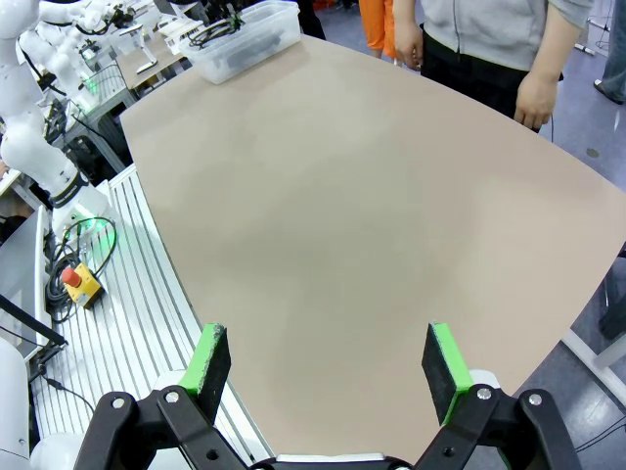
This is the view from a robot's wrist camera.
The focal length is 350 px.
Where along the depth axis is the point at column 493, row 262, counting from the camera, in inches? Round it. The point at column 493, row 262 sits about 16 inches away.
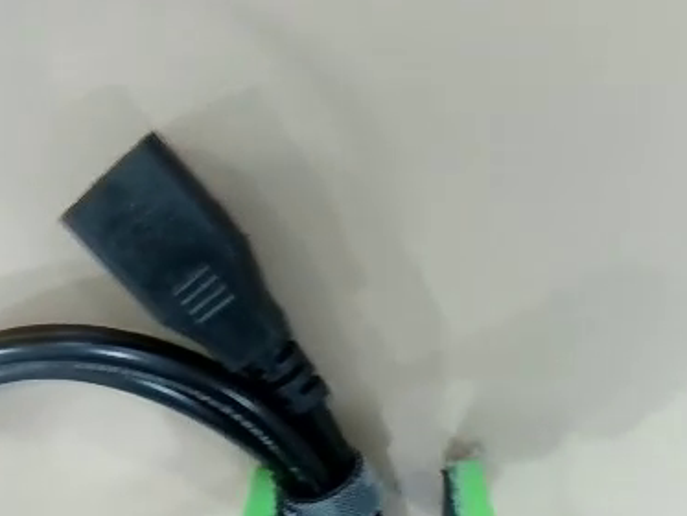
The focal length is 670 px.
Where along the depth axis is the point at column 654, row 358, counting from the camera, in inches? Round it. The point at column 654, row 358 sits about 5 inches away.
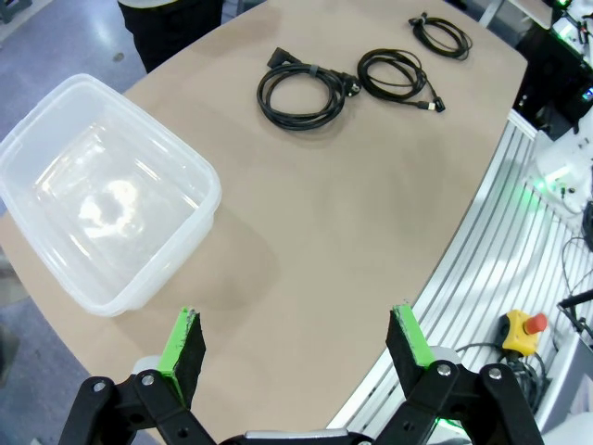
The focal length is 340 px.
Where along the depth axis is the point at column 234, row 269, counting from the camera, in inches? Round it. The point at column 234, row 269 sits about 17 inches away.
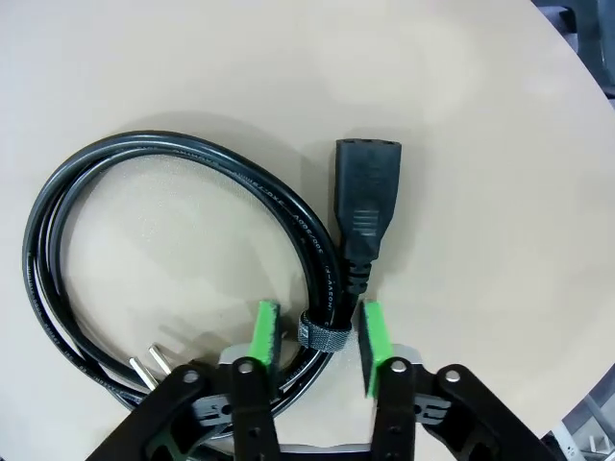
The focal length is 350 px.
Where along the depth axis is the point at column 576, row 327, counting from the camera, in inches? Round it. The point at column 576, row 327 sits about 7 inches away.
